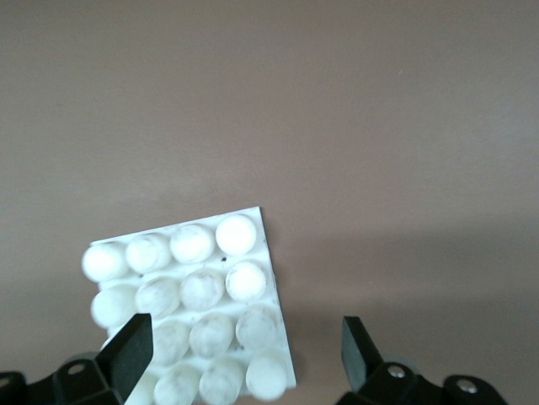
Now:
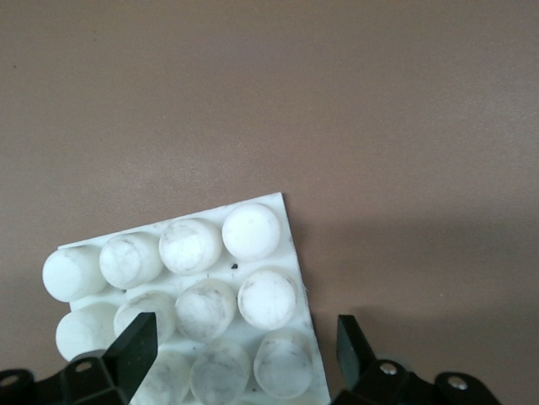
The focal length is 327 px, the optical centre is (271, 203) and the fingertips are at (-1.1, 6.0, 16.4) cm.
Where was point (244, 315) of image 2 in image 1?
[229, 293]
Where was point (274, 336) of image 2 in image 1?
[251, 308]
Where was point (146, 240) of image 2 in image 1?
[161, 239]
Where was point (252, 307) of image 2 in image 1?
[235, 287]
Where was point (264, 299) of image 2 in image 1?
[244, 281]
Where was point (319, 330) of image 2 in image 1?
[284, 306]
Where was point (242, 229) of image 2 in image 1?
[229, 233]
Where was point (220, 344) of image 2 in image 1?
[212, 314]
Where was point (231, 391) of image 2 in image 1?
[219, 347]
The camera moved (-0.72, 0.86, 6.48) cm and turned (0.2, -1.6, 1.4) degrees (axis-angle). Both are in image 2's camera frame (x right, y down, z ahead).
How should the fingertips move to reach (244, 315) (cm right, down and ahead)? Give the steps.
In image 1: (229, 293)
Lens distortion: small
Corrected for the turn = (229, 293) rotated by (-0.2, 1.6, -1.4) degrees = (240, 295)
Disparity in y = 295 − 315 = -20 px
Pixels from centre = 295 − 203 = 92 px
Depth = (focal length × move down − pixels from centre × move ahead) / disparity = (327 × 0.86 − 92 × 6.48) / (-20) = (281.22 − 596.16) / (-20) = -314.94 / (-20) = 15.7 cm
Right of the camera = (x − centre x) × depth / focal length = (244 − 271) × 15.7 / 327 = -1.3 cm
Down from the camera = (y − centre y) × depth / focal length = (315 − 203) × 15.7 / 327 = 5.4 cm
Offset = (right, down, depth) − fingertips = (-1.3, 5.4, 15.7) − (-1.1, 6.0, 16.4) = (-0.2, -0.6, -0.7) cm
Is that point where the fingertips would close? yes
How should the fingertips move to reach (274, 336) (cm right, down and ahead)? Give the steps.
In image 1: (251, 308)
Lens distortion: small
Corrected for the turn = (251, 308) rotated by (-0.2, 1.6, -1.4) degrees = (263, 309)
Disparity in y = 309 − 336 = -27 px
Pixels from centre = 309 − 203 = 106 px
Depth = (focal length × move down − pixels from centre × move ahead) / disparity = (327 × 0.86 − 106 × 6.48) / (-27) = (281.22 − 686.88) / (-27) = -405.66 / (-27) = 15.0 cm
Right of the camera = (x − centre x) × depth / focal length = (274 − 271) × 15.0 / 327 = 0.1 cm
Down from the camera = (y − centre y) × depth / focal length = (336 − 203) × 15.0 / 327 = 6.1 cm
Offset = (right, down, depth) − fingertips = (0.1, 6.1, 15.0) − (-1.1, 6.0, 16.4) = (1.2, 0.1, -1.4) cm
Is that point where the fingertips would close? yes
